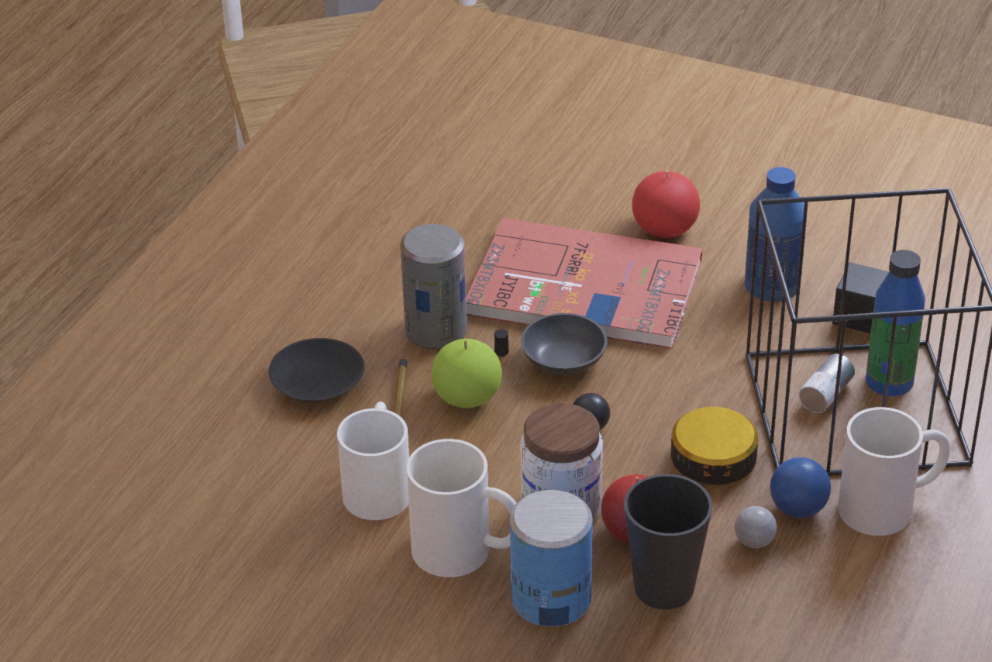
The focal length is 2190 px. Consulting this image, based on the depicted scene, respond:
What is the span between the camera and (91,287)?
12.177ft

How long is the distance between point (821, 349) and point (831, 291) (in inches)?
4.20

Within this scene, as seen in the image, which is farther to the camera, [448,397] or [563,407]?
[448,397]

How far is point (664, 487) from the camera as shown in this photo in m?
2.00

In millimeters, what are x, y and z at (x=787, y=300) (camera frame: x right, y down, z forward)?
(272, -29, 2038)

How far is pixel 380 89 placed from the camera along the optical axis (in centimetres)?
269.1

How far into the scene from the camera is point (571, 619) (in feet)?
6.55

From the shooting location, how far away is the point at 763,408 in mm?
2210

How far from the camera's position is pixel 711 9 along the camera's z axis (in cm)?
436.3

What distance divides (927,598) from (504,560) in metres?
0.40

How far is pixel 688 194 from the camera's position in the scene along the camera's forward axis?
94.91 inches

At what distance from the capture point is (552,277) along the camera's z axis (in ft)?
7.78

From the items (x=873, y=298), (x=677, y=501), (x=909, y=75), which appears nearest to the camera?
(x=677, y=501)

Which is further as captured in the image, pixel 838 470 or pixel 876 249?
pixel 876 249

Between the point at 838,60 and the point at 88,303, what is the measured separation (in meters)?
1.52

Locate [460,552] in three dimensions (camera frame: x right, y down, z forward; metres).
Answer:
(-0.033, 0.206, 2.034)

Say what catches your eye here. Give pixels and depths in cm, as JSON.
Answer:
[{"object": "cap", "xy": [501, 343], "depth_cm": 228.5}, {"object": "ball", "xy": [755, 527], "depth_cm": 204.9}]

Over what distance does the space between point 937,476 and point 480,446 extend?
0.45 metres
